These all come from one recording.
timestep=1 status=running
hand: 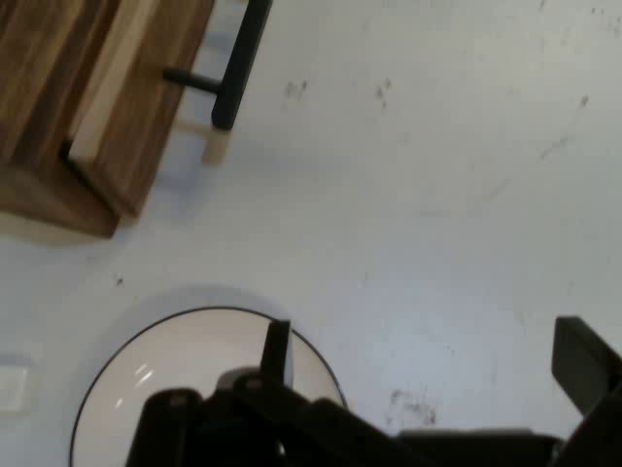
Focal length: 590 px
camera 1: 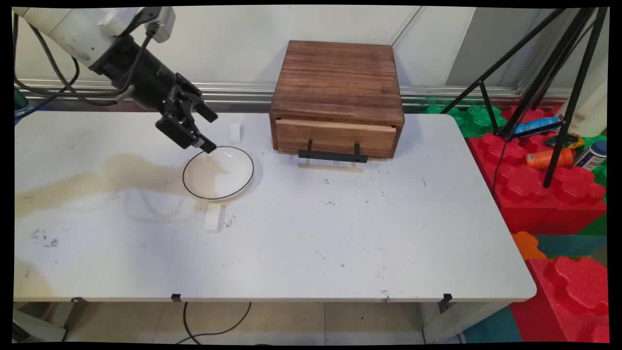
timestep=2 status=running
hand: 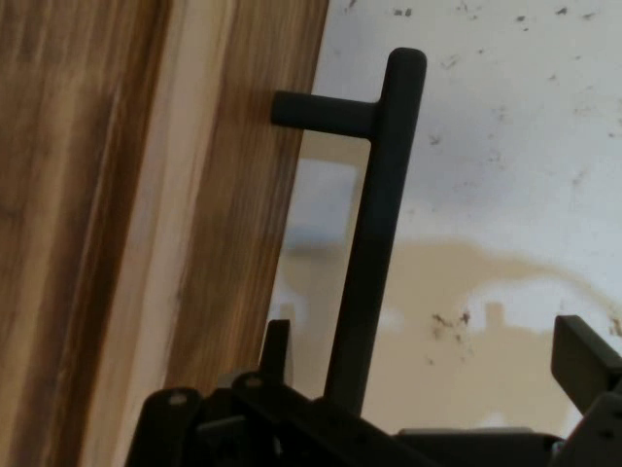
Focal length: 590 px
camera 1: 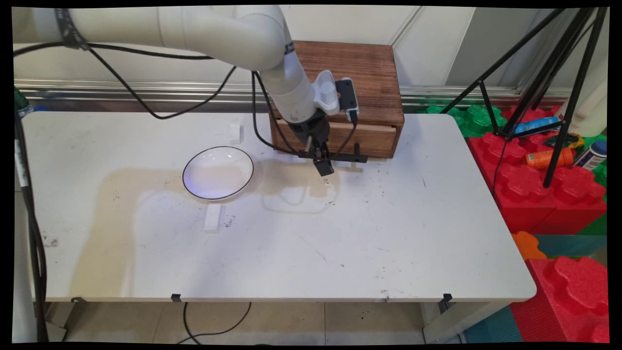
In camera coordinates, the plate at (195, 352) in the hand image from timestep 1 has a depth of forty-three centimetres.
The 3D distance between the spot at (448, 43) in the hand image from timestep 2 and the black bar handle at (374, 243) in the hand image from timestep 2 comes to thirteen centimetres.
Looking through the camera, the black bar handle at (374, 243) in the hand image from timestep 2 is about twenty-two centimetres away.
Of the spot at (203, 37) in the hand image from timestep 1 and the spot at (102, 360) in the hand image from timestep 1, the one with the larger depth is the spot at (203, 37) in the hand image from timestep 1.
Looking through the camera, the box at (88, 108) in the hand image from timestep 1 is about thirty-five centimetres away.
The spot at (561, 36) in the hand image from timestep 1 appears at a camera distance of fifty-one centimetres.
